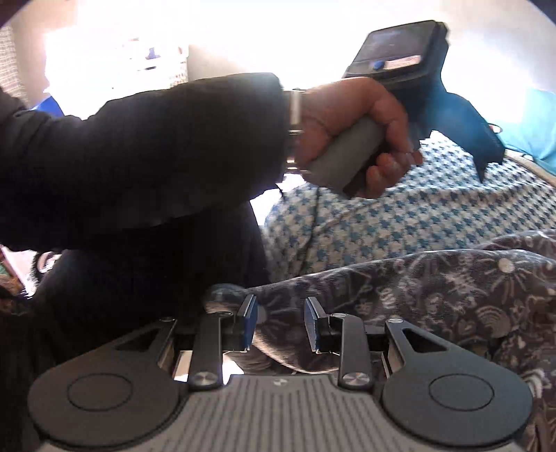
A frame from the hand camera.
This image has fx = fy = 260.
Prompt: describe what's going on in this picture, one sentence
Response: A person in a dark sleeve holds a dark grey handheld device with a cable out over patterned fabric, with black gripper jaws in the foreground.

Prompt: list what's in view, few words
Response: hand and dark sleeve, grey handheld device, cable, patterned fabrics, black gripper jaws

Prompt: 8 cm — is point column 285, row 139 closer than that to the camera?
Response: no

Prompt: What's the distance from my viewpoint to the point at column 399, row 216 in cm? Leave out the unit.
Response: 28.8

Prompt: Nearer to camera: point column 392, row 146, or point column 306, row 193?
Response: point column 392, row 146

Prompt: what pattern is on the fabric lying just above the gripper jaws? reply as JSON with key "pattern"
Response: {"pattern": "camouflage"}

Prompt: What distance separates the point at column 399, row 216 from point column 439, row 88 in cm? Leave out the unit.
Response: 16.9

